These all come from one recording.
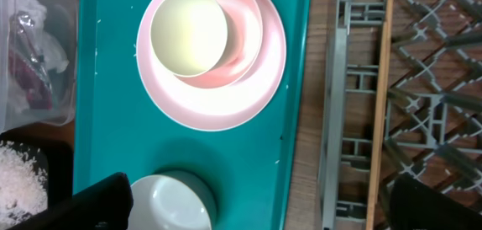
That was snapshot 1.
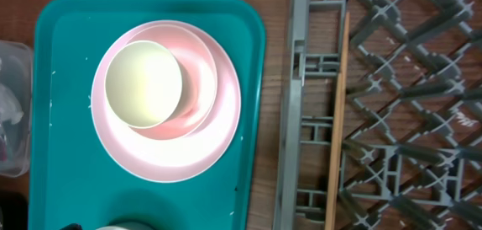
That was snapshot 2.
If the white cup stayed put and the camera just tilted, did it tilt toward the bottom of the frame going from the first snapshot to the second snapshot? No.
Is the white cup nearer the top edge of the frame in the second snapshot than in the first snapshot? No.
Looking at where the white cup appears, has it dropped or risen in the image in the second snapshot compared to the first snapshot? Dropped.
